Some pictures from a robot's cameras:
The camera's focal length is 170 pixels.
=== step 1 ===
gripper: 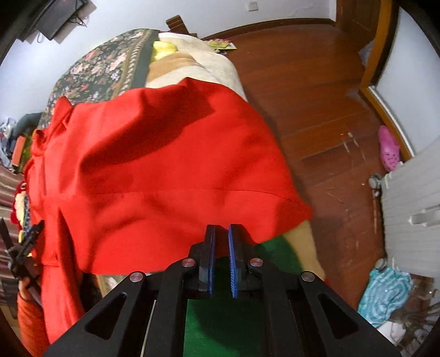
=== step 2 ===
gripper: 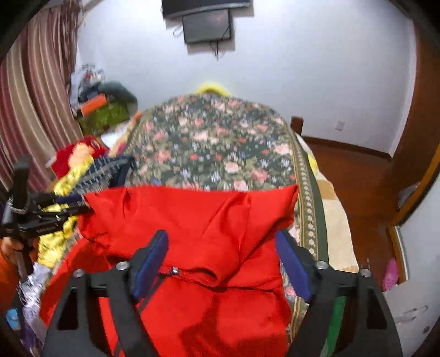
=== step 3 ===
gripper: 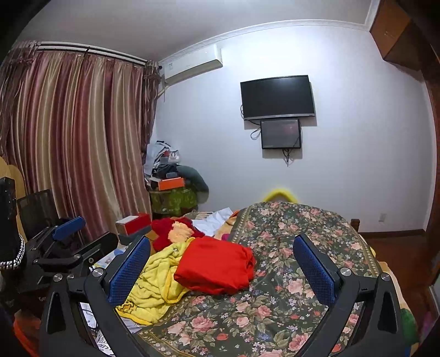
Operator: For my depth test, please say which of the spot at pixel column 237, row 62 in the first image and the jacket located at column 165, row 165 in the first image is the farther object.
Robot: Farther: the spot at pixel column 237, row 62 in the first image
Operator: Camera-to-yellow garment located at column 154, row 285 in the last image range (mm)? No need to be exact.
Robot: I'd say 530 mm.
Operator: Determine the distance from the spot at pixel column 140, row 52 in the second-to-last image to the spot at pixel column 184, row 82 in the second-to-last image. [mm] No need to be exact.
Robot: That's roughly 622 mm.
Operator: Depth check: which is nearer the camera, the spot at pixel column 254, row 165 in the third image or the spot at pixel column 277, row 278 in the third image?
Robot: The spot at pixel column 277, row 278 in the third image is nearer.
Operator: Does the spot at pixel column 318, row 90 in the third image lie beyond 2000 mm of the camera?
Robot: No.
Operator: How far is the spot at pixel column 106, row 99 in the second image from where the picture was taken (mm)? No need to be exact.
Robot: Its depth is about 1224 mm.
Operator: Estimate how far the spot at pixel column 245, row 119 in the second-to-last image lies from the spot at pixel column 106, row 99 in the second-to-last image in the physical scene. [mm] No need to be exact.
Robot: I'd say 1473 mm.
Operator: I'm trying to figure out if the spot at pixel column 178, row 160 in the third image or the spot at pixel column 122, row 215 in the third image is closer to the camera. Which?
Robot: That's the spot at pixel column 122, row 215 in the third image.
